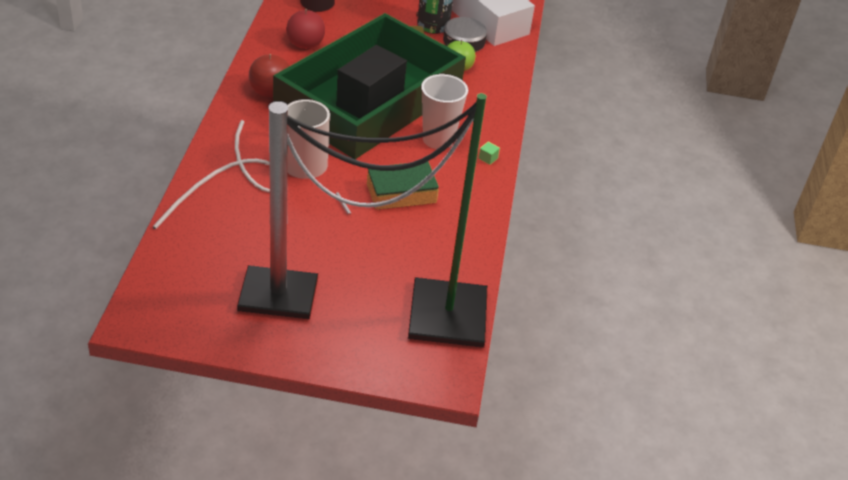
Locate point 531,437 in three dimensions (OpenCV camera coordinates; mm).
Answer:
(245, 451, 2556)

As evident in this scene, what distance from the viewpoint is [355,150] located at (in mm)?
1930

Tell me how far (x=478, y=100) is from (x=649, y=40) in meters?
2.544

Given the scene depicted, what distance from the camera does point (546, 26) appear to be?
3.817 meters

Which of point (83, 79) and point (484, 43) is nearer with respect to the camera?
point (484, 43)

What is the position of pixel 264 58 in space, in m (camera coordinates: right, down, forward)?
(-0.287, -0.327, 2.016)

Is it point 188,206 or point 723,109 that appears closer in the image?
point 188,206

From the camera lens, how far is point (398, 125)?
6.571 ft

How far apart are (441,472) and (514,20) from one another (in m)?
0.988

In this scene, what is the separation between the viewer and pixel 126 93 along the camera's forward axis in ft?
10.962

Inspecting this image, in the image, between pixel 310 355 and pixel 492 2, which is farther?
pixel 492 2

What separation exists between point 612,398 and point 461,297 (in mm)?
1069

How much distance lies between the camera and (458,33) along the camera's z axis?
2198 mm

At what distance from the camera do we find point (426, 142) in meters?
1.989

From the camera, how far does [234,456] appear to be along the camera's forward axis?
2.447 metres

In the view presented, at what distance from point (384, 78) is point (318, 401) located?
89.6cm

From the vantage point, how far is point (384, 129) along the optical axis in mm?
1971
